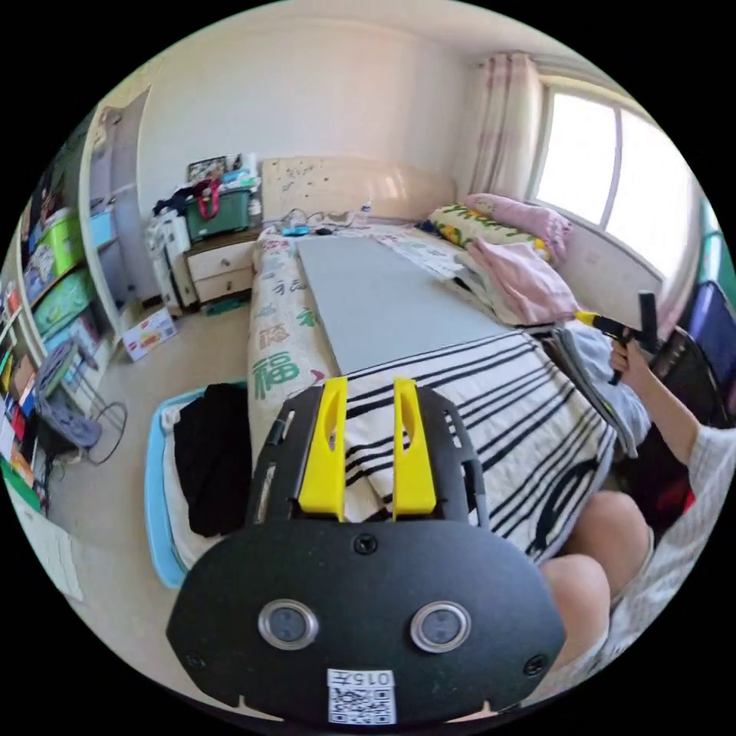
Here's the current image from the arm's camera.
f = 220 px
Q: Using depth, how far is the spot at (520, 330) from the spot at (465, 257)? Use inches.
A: About 13.4 in.
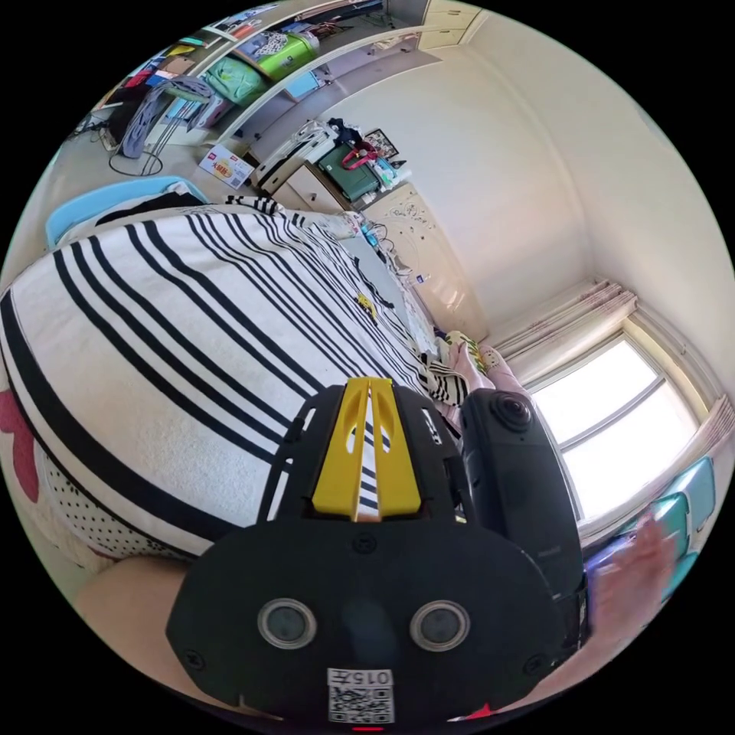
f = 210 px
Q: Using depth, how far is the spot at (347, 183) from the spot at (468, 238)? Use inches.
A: About 50.6 in.
